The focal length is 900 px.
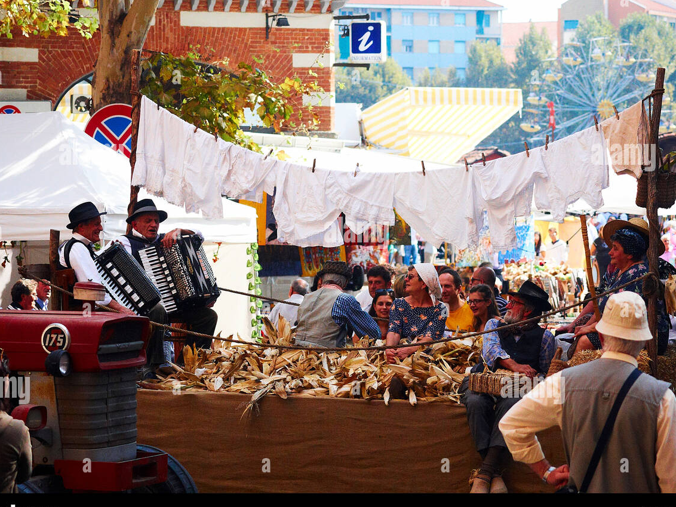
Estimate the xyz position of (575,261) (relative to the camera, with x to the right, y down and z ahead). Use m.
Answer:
(6.99, 0.23, 26.42)

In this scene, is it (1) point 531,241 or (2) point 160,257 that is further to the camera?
(1) point 531,241

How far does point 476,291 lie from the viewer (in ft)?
26.7

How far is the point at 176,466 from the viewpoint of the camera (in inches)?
241

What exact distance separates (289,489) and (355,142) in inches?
563

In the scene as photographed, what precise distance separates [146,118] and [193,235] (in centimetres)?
128

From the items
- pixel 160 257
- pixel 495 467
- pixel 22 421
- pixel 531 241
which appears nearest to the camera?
pixel 22 421

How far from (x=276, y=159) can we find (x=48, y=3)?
29.4ft

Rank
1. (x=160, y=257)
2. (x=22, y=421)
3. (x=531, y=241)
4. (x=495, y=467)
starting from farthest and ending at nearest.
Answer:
1. (x=531, y=241)
2. (x=160, y=257)
3. (x=495, y=467)
4. (x=22, y=421)

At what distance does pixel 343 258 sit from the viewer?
16.5m

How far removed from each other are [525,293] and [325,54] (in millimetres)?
13058

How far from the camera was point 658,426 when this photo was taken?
4.21m

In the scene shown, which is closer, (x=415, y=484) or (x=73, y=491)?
(x=73, y=491)

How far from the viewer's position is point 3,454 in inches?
180

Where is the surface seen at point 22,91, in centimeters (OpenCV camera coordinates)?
(-613, -316, 1775)

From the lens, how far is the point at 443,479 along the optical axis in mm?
6908

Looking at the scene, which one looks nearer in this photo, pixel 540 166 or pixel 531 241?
pixel 540 166

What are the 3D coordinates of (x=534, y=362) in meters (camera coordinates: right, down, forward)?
(1.54, 0.86, 7.08)

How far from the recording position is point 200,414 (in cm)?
745

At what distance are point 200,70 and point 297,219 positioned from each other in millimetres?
5421

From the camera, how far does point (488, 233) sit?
8.86 meters

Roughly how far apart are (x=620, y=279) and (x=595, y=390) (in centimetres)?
291

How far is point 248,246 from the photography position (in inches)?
538
